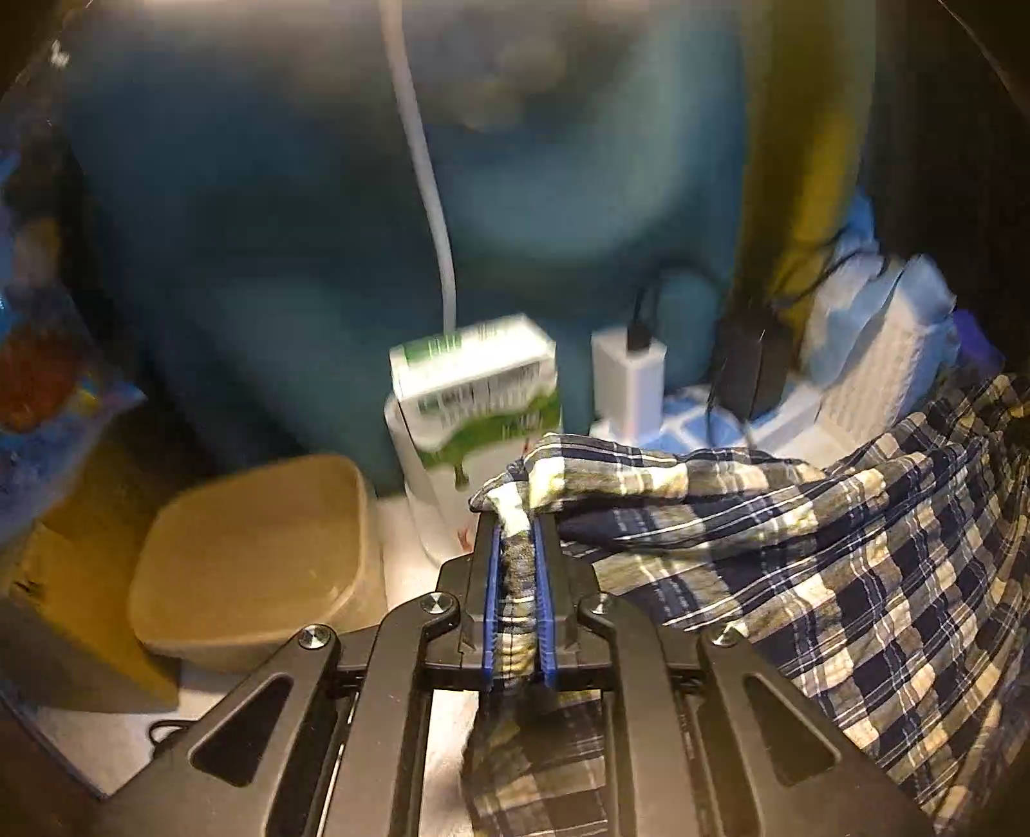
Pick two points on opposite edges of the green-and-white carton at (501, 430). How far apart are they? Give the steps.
Physical size ≈ 6.5 cm
Edges: (412, 443), (560, 422)
Size in pixels = sqrt((560 - 412)^2 + (443 - 422)^2) = 149 px
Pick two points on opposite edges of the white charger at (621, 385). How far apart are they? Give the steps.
Physical size ≈ 4.4 cm
Edges: (593, 385), (664, 385)
Size in pixels = 664 - 593 = 71 px
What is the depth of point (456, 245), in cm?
17.0
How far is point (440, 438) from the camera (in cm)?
16.2
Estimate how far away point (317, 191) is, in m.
0.13
